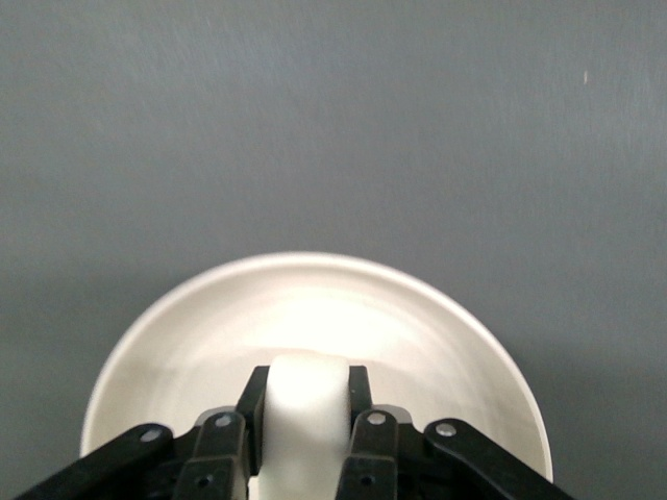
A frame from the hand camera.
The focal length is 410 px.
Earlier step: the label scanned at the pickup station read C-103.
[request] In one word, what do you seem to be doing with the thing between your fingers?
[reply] Gripping
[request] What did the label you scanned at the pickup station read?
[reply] It read C-103.
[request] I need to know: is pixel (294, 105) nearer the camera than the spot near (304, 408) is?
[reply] No.
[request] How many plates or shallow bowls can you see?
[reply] There is one.
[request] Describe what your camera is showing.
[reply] Black gripper jaws hold a smooth white object over a round white dish on a plain grey surface.
